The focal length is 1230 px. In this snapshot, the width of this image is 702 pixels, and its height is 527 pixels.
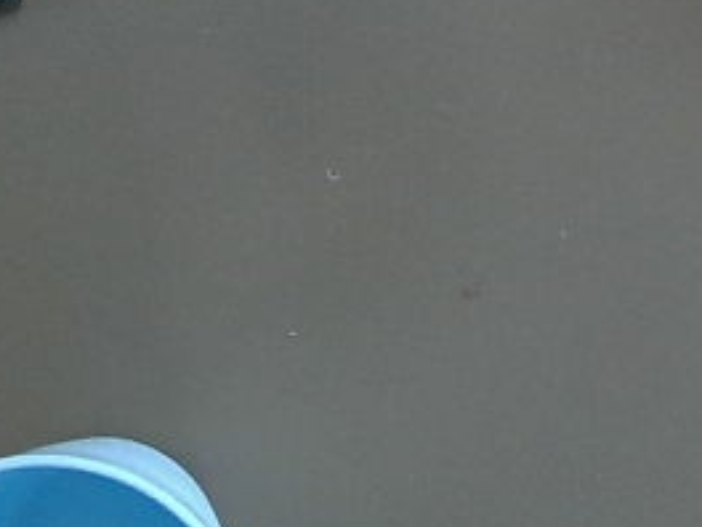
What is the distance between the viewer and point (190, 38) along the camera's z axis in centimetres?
30.4

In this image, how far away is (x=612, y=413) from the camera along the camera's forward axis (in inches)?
12.27

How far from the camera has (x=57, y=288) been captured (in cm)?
30.2

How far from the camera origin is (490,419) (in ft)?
1.016

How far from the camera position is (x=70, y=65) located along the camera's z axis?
0.302 meters

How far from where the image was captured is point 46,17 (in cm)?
30.1

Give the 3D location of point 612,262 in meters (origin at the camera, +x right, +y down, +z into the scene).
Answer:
(0.064, -0.001, 0.311)

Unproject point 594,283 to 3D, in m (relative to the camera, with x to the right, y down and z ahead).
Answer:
(0.059, 0.004, 0.311)

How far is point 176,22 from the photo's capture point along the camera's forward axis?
0.995 feet

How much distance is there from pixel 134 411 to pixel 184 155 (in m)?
0.064

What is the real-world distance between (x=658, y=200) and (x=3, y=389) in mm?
168

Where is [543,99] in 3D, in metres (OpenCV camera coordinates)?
(0.048, -0.041, 0.310)

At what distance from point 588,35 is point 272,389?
0.118 metres

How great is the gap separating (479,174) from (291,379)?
6.9 cm

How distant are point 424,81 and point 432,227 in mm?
36

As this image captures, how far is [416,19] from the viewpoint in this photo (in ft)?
1.008

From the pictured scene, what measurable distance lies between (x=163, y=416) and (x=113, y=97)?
80 mm

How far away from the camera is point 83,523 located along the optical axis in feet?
0.988
